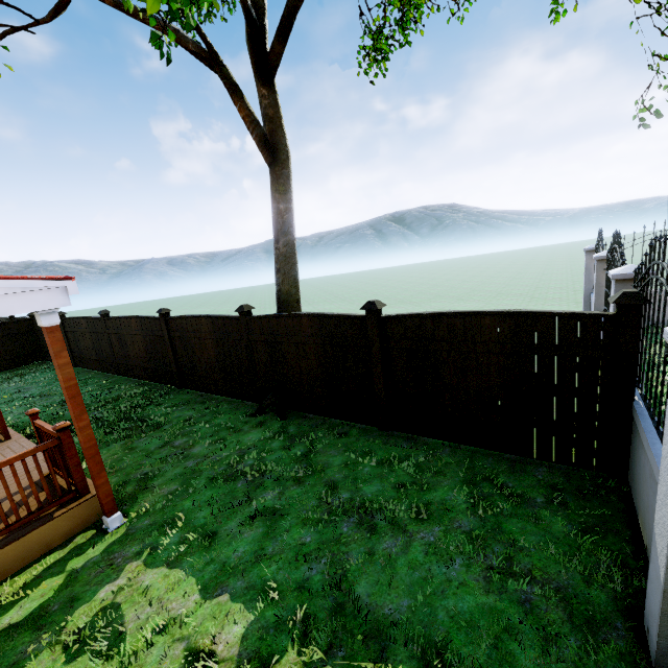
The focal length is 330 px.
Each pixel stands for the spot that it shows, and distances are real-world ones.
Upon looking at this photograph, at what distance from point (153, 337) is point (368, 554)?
834cm

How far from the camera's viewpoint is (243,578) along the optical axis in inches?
132

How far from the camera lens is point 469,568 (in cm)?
317

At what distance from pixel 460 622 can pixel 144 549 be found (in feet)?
11.3

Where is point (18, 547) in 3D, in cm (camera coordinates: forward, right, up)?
(382, -361, -244)

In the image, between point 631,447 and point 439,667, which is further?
point 631,447

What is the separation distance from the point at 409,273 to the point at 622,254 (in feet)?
121

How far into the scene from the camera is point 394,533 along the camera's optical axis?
366 centimetres

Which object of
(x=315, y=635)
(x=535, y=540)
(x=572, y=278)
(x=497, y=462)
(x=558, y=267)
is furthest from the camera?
(x=558, y=267)

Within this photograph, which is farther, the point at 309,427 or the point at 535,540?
the point at 309,427

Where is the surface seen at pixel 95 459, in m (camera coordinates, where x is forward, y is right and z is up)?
(4.11, -2.93, -1.55)

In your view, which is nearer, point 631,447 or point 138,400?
point 631,447

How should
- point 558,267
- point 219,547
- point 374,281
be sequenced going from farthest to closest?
point 374,281 > point 558,267 > point 219,547

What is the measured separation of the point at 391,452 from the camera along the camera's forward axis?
5.12 m

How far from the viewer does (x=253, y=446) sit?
19.1 ft

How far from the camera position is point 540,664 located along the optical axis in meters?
2.40

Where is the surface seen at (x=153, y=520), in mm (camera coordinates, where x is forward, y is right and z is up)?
(4305, -2320, -2401)

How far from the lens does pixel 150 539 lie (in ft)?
13.2

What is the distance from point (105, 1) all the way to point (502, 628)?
393 inches

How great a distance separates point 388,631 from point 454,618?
0.57 m

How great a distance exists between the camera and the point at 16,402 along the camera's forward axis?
9672 millimetres

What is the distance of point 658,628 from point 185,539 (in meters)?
4.32

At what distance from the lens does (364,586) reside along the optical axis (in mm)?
3129
